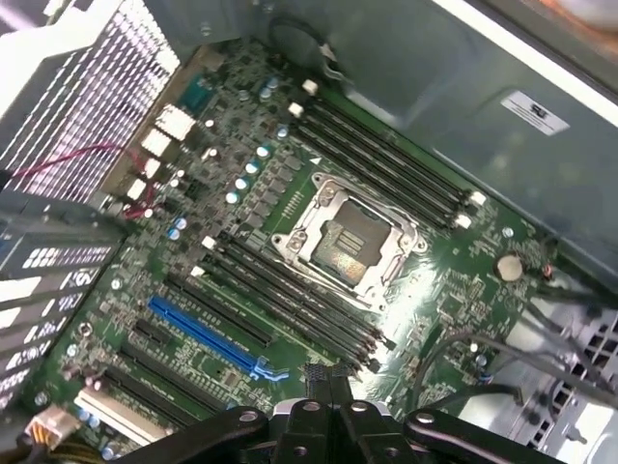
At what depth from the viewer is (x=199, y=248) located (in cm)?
26.8

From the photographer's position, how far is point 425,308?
0.954 ft

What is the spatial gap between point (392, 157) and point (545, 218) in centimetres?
12.2

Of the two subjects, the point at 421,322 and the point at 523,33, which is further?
the point at 421,322

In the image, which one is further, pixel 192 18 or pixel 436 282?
pixel 436 282

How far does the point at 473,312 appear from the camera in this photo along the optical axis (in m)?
0.29

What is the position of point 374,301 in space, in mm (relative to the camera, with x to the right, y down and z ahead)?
(50, 49, 287)

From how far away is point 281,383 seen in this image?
285 mm

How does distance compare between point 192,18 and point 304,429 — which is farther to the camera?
point 192,18

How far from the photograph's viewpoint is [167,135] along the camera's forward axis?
0.26 m

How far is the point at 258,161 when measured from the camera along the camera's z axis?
288 mm

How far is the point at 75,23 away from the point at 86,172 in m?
0.10

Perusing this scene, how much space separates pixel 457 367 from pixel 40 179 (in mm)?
300

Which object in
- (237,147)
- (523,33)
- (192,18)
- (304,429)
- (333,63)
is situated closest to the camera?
(304,429)

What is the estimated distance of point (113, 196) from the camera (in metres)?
0.26

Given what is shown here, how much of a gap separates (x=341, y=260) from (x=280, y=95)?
0.13 m

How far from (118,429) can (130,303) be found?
8.8 centimetres

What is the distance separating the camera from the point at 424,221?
29.1 centimetres

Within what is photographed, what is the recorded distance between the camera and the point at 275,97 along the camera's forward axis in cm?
29.1

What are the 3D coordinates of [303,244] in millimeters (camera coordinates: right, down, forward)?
(-3, 6, 285)

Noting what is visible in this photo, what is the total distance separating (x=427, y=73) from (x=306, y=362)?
8.32 inches

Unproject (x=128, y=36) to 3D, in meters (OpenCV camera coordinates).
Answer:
(-0.091, -0.102, 0.191)

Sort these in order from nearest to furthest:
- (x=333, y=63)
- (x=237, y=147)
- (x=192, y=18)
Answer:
(x=192, y=18) → (x=333, y=63) → (x=237, y=147)
